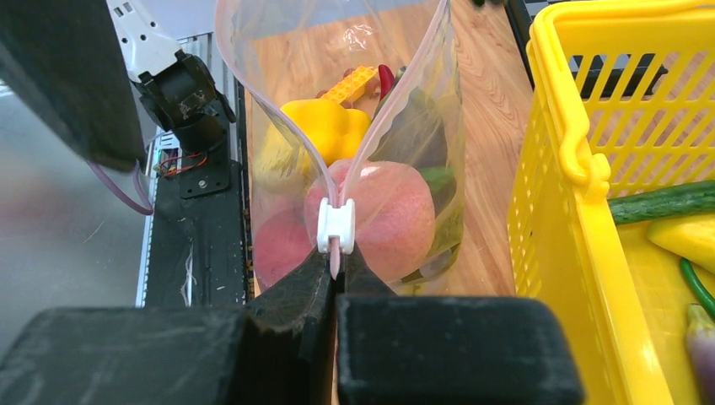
**In a nearest-first ordering of the white slider and the yellow pepper at 325,126 by distance from the camera, would placing the yellow pepper at 325,126 first be wrong or correct?**
wrong

**Going from the top of the image toward the bottom, which do you get to later: the yellow pepper at 325,126 or the white slider?**
the white slider

**If the items were numbered upward starting from the bottom of the picture, which of the white slider or the yellow pepper at 325,126 gets the larger number?**
the yellow pepper

